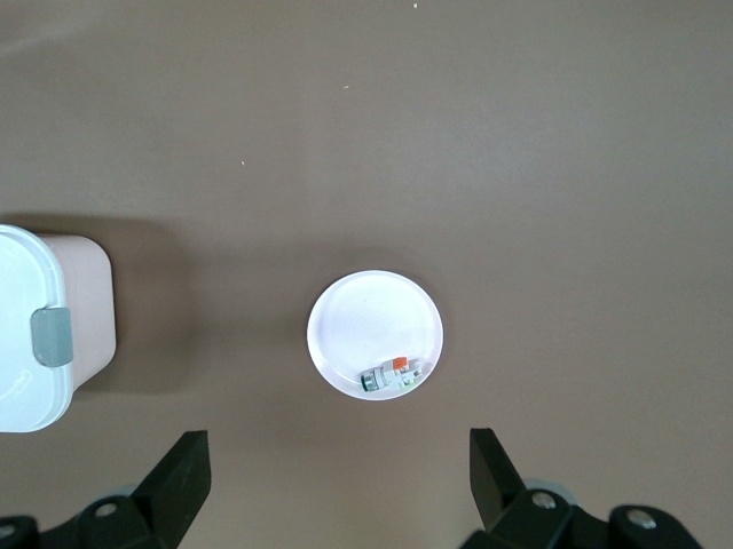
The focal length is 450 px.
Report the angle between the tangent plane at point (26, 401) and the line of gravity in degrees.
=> 89°
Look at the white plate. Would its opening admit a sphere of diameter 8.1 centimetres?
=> Yes
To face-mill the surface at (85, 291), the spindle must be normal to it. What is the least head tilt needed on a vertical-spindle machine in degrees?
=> 78°
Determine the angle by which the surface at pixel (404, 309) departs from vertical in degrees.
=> 88°
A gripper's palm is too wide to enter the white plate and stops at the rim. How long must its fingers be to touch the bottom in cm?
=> 1.4 centimetres
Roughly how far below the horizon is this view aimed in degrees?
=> 80°
